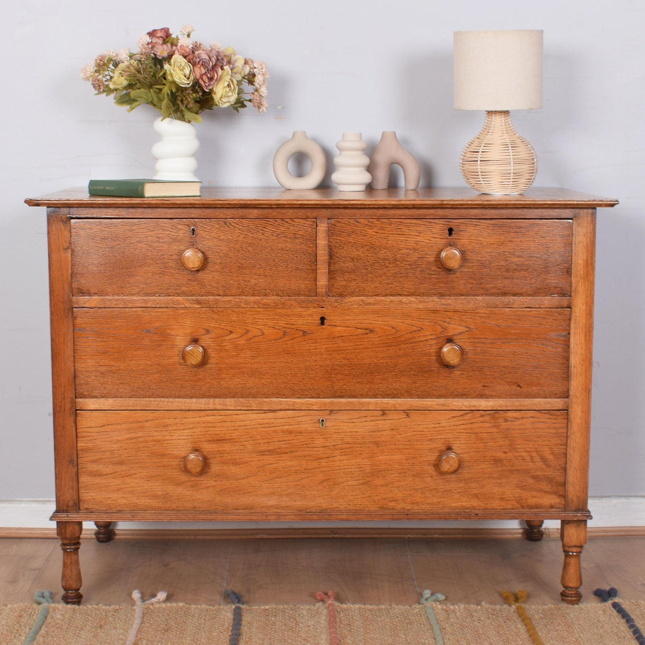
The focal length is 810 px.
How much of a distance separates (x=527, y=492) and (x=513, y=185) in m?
0.77

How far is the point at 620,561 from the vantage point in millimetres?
2348

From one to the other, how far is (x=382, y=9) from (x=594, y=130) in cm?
71

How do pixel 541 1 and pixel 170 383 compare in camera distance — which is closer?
pixel 170 383

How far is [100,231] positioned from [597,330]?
1.50 meters

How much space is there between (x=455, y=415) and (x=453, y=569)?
0.57m

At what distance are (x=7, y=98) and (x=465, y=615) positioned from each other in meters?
1.91

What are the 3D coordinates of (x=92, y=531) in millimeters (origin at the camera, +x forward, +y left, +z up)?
(2504, 710, -645)

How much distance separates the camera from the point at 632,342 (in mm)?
2490

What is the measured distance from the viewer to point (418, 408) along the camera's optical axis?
6.47 feet

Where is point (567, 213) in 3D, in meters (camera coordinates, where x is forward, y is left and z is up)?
(1.92, -0.58, 0.26)

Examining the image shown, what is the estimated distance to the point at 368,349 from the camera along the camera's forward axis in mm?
1950

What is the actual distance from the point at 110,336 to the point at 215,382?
0.90 feet

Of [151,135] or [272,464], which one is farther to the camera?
[151,135]

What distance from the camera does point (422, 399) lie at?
1972mm

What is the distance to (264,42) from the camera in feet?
7.67

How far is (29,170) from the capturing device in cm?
239

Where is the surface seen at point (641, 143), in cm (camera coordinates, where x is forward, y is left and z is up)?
(240, -94, 53)

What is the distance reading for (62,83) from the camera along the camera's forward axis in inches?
92.8

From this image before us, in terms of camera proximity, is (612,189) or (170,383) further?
(612,189)

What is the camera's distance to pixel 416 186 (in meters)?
2.25
